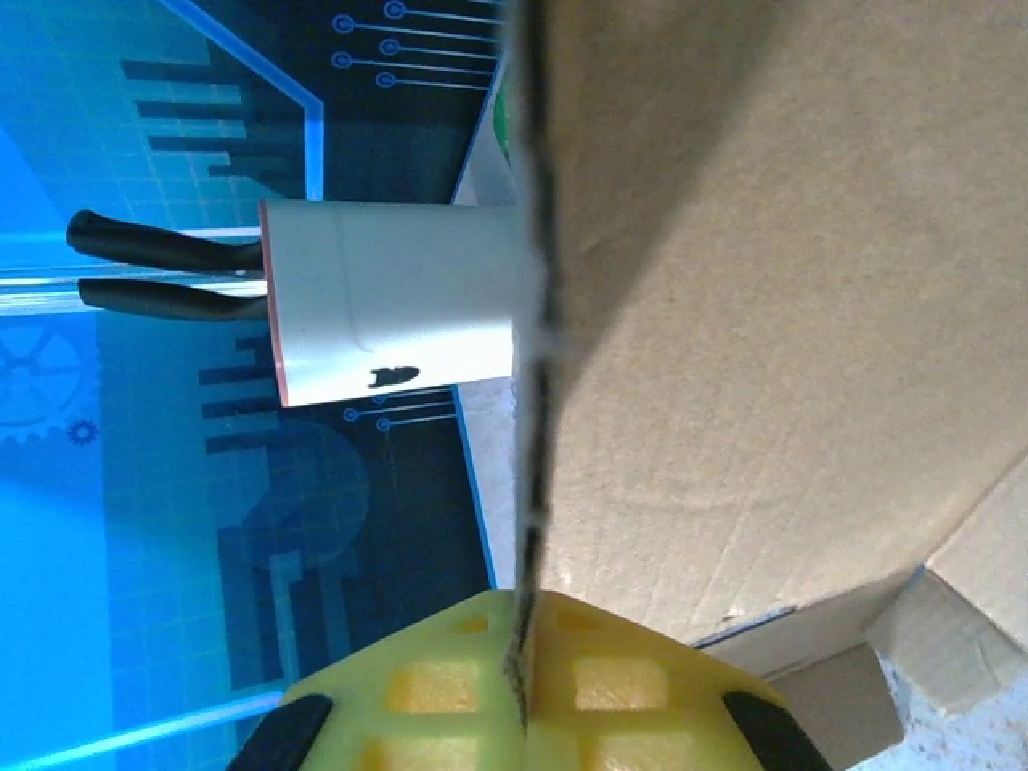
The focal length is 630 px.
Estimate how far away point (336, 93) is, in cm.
56.7
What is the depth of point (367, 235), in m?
0.451
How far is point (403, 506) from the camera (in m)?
0.779
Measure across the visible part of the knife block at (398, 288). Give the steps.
True span ≈ 14.6 cm
Edges: (390, 204), (408, 389)
Apparent span = √((408 − 390)² + (389 − 204)²) = 186 px
